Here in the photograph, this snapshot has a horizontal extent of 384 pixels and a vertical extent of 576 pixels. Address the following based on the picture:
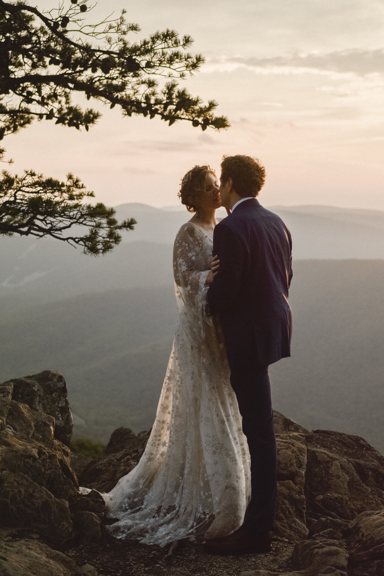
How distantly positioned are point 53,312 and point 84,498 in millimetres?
35814

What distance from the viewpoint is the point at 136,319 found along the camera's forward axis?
118 feet

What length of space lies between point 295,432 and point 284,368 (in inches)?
799

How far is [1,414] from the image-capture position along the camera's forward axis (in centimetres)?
397

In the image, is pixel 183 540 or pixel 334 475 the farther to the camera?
pixel 334 475

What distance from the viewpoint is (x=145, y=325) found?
3449 centimetres

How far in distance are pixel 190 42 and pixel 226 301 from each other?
289cm

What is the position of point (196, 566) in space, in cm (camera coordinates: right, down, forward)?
(3, 185, 320)

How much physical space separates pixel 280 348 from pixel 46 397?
2.57 m

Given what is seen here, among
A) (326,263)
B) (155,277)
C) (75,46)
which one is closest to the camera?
(75,46)

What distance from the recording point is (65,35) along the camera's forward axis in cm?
454

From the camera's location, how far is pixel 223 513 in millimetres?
3394

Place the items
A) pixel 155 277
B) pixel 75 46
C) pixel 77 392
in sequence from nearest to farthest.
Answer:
1. pixel 75 46
2. pixel 77 392
3. pixel 155 277

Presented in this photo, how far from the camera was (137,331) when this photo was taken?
34.0 m

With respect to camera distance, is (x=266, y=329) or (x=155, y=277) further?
(x=155, y=277)

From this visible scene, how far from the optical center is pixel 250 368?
3133 mm

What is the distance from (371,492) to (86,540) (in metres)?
2.68

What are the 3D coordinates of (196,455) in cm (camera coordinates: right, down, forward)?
(3, 128, 370)

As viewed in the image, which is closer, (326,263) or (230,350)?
(230,350)

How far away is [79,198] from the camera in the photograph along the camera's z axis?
542cm

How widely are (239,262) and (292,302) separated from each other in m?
31.3

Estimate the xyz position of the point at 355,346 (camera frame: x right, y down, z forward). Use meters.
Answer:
(9.10, 3.28, 26.78)

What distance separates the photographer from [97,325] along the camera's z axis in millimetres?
35981
